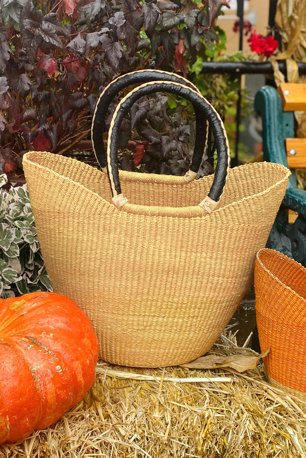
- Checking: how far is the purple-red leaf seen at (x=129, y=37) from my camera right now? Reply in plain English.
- It's 126.6 cm away.
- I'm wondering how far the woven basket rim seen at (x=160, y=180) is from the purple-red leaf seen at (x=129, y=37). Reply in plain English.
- Estimated: 28.8 cm.
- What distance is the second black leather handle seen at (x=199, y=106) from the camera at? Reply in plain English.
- Maybe 108.0 cm.
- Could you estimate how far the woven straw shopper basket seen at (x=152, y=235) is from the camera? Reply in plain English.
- 107.3 cm.
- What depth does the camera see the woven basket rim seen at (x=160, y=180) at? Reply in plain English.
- Its depth is about 126.6 cm.
